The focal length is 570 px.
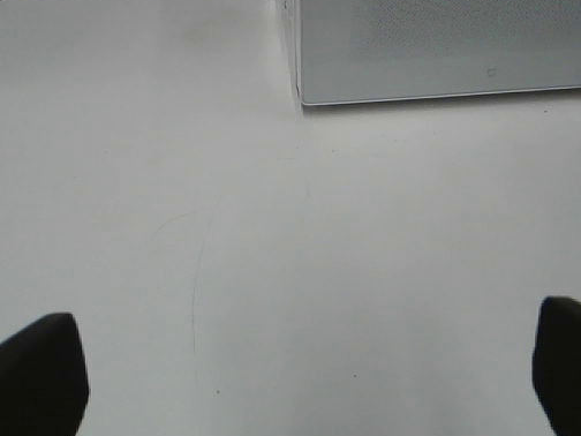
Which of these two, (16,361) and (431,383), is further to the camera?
(431,383)

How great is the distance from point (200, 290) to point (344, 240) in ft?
0.388

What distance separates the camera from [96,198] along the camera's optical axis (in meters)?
0.492

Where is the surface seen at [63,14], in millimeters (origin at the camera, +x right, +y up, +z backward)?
(-264, 238, -681)

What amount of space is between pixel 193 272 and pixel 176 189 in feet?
0.294

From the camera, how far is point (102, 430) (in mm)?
366

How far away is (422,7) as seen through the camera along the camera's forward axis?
1.531ft

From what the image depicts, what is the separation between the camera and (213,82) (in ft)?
1.929

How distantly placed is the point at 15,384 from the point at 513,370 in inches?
13.71

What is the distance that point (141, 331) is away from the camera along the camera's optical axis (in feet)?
1.343

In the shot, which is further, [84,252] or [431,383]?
[84,252]

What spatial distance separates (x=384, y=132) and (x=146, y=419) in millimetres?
319

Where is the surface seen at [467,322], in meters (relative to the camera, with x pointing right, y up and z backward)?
(0.125, -0.074, -0.400)

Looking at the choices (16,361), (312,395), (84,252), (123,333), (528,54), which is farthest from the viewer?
(528,54)

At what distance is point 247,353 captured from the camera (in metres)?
0.394

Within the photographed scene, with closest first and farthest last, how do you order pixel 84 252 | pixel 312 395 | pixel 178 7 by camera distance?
pixel 312 395 → pixel 84 252 → pixel 178 7

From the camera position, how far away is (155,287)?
43.2cm

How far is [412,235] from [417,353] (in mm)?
101

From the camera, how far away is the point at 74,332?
11.7 cm

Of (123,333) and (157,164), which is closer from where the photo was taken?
(123,333)

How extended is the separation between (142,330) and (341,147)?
23.7 centimetres

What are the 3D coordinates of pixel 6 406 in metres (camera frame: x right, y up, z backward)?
(-0.046, -0.030, -0.095)

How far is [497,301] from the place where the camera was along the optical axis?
0.410m
